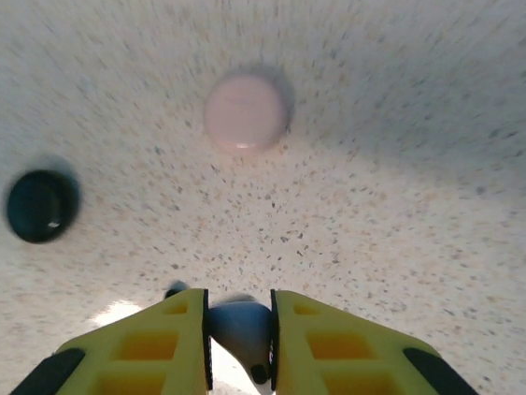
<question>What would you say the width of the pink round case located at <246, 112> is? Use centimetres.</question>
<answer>roughly 4.9 centimeters</answer>
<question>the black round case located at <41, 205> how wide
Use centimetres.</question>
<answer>roughly 4.6 centimeters</answer>
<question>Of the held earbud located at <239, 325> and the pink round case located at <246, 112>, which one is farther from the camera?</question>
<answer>the pink round case</answer>
